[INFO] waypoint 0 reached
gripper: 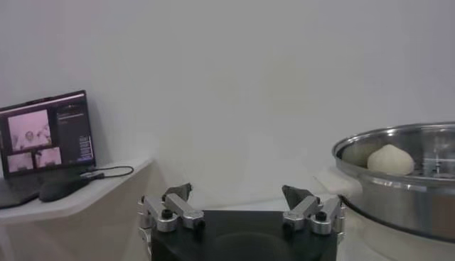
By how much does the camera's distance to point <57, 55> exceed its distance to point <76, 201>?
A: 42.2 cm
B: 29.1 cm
B: 29.1 cm
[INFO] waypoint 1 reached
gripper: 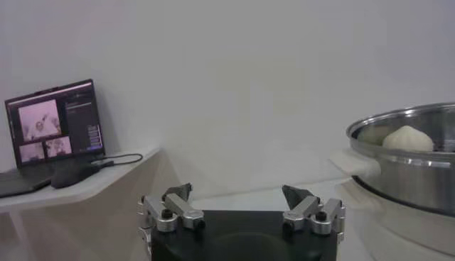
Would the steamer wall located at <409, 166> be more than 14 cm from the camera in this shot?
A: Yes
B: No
A: Yes
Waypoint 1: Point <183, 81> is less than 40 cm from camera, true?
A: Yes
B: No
B: No
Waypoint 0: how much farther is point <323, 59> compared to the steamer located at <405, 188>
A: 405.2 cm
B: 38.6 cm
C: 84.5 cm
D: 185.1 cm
B: 38.6 cm
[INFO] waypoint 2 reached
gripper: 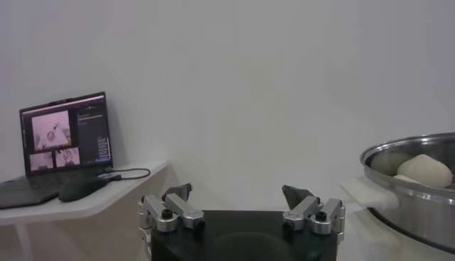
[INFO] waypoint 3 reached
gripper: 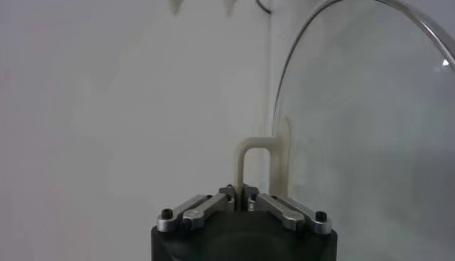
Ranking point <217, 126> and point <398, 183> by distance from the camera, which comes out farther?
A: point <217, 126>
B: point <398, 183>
A: point <217, 126>
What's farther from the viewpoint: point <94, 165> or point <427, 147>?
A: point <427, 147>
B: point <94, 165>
B: point <94, 165>
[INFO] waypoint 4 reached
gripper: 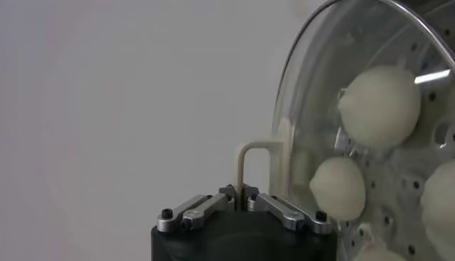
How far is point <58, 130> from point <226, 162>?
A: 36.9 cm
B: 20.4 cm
A: 36.9 cm
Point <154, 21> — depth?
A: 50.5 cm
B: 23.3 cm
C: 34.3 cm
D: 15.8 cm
A: 50.5 cm
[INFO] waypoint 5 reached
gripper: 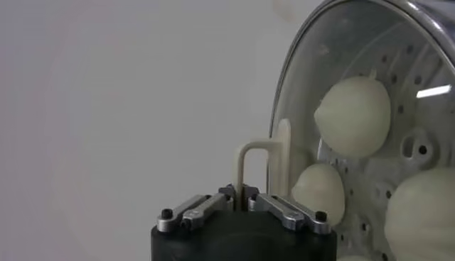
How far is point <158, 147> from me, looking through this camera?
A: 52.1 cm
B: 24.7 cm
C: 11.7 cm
A: 52.1 cm
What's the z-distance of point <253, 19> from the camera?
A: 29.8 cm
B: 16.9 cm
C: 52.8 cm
C: 52.8 cm
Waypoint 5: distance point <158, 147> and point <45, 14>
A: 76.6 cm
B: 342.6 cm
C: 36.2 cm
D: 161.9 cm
C: 36.2 cm
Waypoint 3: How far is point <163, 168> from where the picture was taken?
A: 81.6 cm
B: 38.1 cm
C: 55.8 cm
C: 55.8 cm
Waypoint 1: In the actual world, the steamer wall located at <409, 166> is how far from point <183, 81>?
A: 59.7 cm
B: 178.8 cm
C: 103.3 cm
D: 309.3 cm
A: 59.7 cm
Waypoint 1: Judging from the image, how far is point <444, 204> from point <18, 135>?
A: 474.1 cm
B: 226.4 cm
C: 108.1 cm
C: 108.1 cm
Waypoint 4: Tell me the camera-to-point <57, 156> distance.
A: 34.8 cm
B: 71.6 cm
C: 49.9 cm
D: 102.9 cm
C: 49.9 cm
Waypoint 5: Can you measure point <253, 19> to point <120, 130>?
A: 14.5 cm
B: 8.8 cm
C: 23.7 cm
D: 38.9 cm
D: 38.9 cm
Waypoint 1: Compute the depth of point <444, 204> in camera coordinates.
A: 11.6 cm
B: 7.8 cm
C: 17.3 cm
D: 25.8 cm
D: 25.8 cm
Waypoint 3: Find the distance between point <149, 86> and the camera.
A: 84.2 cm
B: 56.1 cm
B: 56.1 cm
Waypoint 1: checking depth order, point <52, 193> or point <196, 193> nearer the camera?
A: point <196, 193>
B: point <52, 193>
B: point <52, 193>
